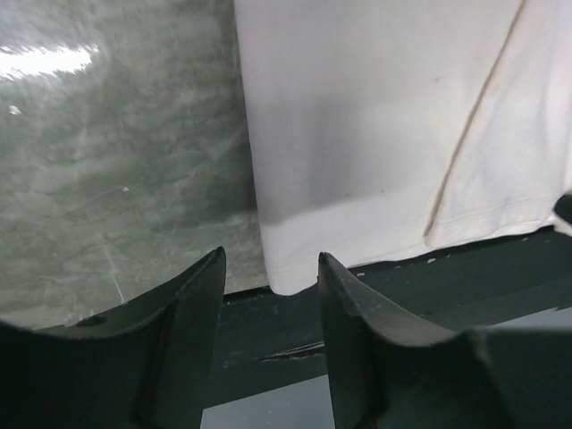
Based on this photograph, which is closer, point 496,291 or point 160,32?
point 160,32

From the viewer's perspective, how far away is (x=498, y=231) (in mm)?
231

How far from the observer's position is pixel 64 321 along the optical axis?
18.1cm

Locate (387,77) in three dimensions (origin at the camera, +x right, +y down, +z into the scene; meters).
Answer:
(0.043, -0.058, 0.144)

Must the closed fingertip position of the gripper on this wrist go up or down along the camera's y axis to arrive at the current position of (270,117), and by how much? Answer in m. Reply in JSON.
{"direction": "up", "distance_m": 0.058}

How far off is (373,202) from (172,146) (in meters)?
0.107

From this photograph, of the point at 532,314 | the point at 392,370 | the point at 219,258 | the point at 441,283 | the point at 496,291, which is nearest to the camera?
the point at 392,370

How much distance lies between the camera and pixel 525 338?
0.107 ft

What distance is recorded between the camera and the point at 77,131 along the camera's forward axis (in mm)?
124

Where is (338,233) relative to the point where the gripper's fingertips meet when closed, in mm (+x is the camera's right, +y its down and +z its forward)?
(36, -8, 47)

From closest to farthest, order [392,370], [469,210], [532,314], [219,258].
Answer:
[392,370] → [219,258] → [469,210] → [532,314]

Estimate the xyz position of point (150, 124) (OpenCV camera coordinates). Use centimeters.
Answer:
(-5.0, -3.4, 13.0)

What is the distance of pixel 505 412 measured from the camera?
0.097 feet

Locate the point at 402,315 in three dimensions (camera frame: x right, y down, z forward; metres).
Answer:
(0.027, 0.023, 0.081)

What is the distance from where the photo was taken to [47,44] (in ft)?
0.348

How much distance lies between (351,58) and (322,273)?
8.3 centimetres

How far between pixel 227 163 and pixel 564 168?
21.0 centimetres

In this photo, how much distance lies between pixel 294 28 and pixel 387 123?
0.202ft

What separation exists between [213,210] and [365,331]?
0.358ft

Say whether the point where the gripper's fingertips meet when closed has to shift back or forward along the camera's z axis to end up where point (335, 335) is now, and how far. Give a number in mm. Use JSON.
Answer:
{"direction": "back", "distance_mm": 50}

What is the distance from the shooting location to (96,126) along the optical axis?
12.5 centimetres

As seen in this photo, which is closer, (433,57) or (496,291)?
(433,57)

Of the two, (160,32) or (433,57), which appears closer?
(160,32)

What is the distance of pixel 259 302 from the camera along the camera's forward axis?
213mm

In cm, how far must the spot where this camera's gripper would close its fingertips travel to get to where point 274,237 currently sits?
3.5

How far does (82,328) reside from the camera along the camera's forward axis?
0.220 feet

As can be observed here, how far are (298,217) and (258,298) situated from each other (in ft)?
0.205
